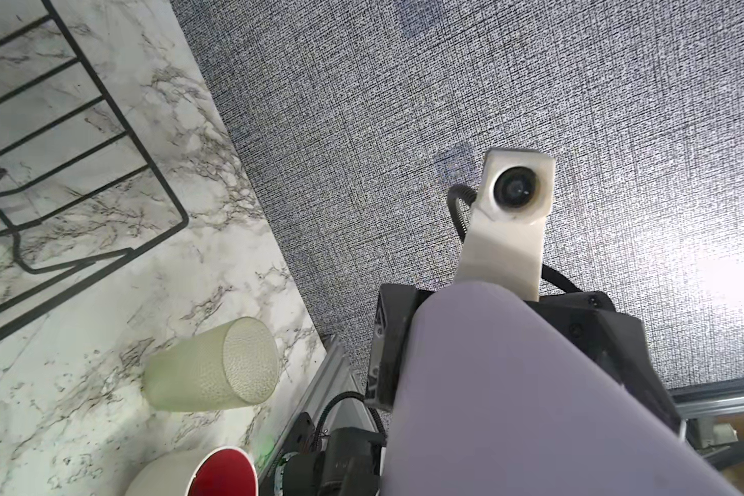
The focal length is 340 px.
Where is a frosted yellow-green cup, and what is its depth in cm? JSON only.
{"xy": [218, 370], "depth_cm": 29.5}
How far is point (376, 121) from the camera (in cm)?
58.8
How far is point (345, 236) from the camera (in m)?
0.672
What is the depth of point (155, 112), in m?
0.444
